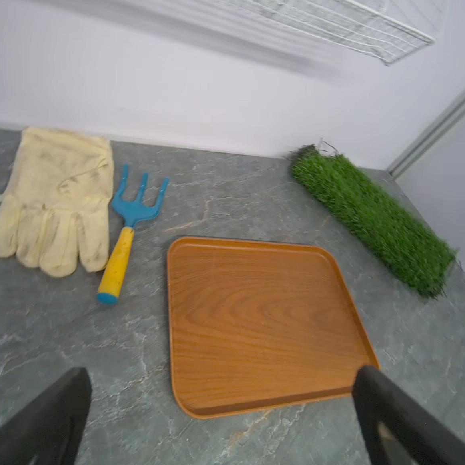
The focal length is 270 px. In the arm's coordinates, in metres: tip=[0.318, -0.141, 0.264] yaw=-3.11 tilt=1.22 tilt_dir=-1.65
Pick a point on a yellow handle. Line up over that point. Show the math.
Yellow handle: pixel (128, 233)
Where the gripper would land: (143, 450)
Error right in the image ≈ -0.065 m
Error up in the image ≈ 0.221 m
Image right, in the arm's axes = (cos(yaw), sin(yaw)) = (cos(-3.11), sin(-3.11)) = (-1.000, -0.032)
Image up, in the arm's axes = (-sin(yaw), cos(yaw)) = (0.032, -1.000)
Move = error right × image right + error up × image up = -0.065 × (-1.000, -0.032) + 0.221 × (0.032, -1.000) = (0.072, -0.219) m
Target = tip + move = (0.318, -0.141) + (0.072, -0.219) = (0.390, -0.360) m
Length of the move = √(0.072² + (-0.219)²) = 0.231 m
Already lined up (within 0.02 m)? 0.231 ≥ 0.02, so no
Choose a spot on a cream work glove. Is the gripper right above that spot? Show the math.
Cream work glove: pixel (53, 202)
Where the gripper would land: (143, 450)
Error right in the image ≈ -0.172 m
Error up in the image ≈ 0.252 m
Image right, in the arm's axes = (cos(yaw), sin(yaw)) = (cos(-3.11), sin(-3.11)) = (-1.000, -0.032)
Image up, in the arm's axes = (-sin(yaw), cos(yaw)) = (0.032, -1.000)
Move = error right × image right + error up × image up = -0.172 × (-1.000, -0.032) + 0.252 × (0.032, -1.000) = (0.180, -0.246) m
Target = tip + move = (0.318, -0.141) + (0.180, -0.246) = (0.498, -0.387) m
Length of the move = √(0.180² + (-0.246)²) = 0.305 m
Lined up (within 0.02 m)? 0.305 ≥ 0.02, so no
